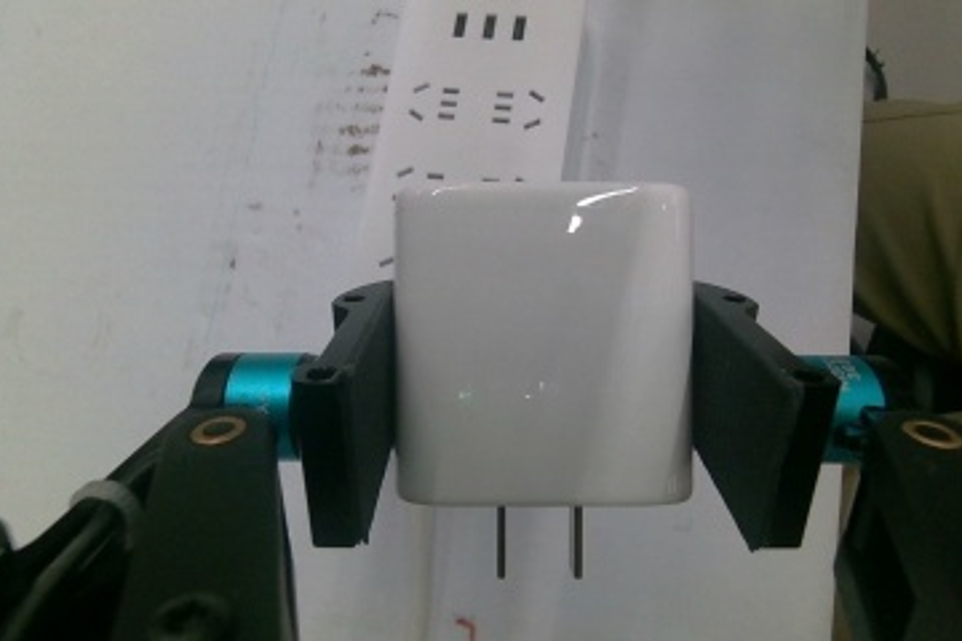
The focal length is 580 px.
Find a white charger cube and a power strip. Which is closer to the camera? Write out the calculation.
White charger cube: pixel (543, 268), depth ≈ 9.2 cm
Power strip: pixel (487, 52), depth ≈ 26.6 cm
Compare the depths: 9.2 < 26.6
Closer to the camera: white charger cube
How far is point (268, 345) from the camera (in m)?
0.284
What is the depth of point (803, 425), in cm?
7.0
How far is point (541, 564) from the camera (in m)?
0.249
